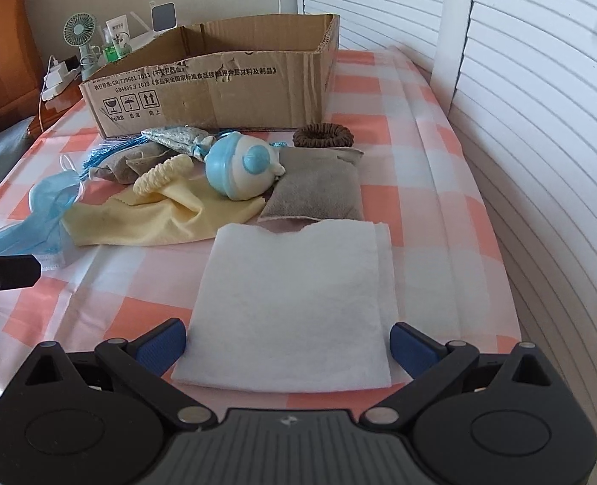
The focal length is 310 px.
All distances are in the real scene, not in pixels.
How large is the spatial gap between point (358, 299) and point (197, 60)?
0.229m

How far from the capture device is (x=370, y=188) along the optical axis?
226 mm

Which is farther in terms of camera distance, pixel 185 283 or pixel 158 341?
pixel 185 283

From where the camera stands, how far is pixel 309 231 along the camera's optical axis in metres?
0.187

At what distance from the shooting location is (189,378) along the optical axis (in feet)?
0.451

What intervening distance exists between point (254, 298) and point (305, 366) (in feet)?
0.152

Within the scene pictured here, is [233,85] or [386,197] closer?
[386,197]

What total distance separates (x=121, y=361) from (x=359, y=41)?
0.748m

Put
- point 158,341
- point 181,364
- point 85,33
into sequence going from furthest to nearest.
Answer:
point 85,33, point 181,364, point 158,341

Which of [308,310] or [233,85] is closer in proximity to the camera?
[308,310]

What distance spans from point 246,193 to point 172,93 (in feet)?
0.468

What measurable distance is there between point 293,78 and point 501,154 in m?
0.252

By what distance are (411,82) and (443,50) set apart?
0.225 ft

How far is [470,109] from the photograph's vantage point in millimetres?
332

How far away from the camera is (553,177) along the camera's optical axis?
0.783ft

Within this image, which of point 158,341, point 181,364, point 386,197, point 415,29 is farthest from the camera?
point 415,29

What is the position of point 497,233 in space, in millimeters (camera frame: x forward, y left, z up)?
(345, -252, 13)

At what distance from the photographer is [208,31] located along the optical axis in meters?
0.412

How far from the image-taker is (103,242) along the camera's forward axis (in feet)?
0.660

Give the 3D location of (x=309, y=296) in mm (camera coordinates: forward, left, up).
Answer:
(163, -6, -28)

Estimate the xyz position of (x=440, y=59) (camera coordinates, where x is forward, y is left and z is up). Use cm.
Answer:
(34.4, -19.2, 24.6)

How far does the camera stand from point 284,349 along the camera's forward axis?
0.146 metres

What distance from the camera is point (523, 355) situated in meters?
0.070
